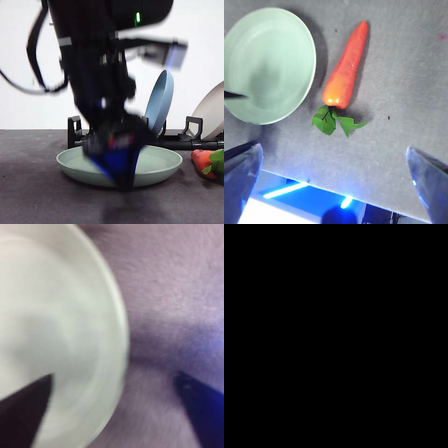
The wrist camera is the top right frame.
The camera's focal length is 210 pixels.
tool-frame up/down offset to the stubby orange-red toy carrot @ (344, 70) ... Up by 1.7 centimeters
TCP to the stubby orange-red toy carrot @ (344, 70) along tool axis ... 19.5 centimeters
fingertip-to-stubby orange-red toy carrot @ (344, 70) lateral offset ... Right by 1.3 centimeters
